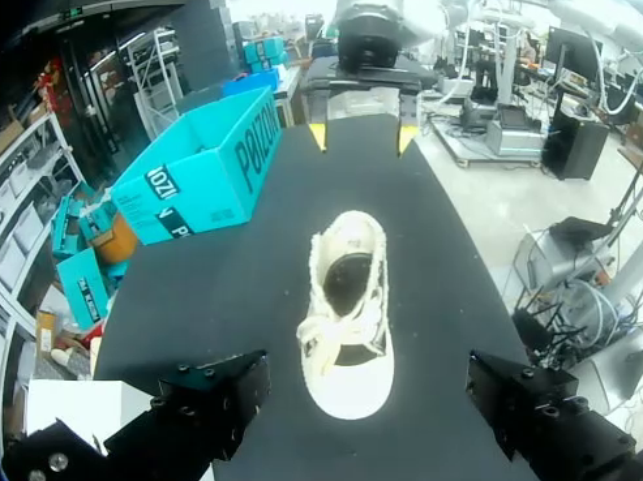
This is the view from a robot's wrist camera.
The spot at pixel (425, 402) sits 9.3 inches from the camera.
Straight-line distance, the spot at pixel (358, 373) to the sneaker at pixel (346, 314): 2.4 inches.
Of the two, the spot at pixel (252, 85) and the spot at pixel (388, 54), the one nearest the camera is the spot at pixel (388, 54).
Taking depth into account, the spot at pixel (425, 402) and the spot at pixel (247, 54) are 81.1 inches apart.
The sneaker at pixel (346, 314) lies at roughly 10.5 inches from the camera.
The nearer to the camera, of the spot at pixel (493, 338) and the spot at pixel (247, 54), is the spot at pixel (493, 338).
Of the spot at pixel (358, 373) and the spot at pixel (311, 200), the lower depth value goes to the spot at pixel (358, 373).
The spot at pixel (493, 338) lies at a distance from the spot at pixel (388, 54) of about 14.0 inches.
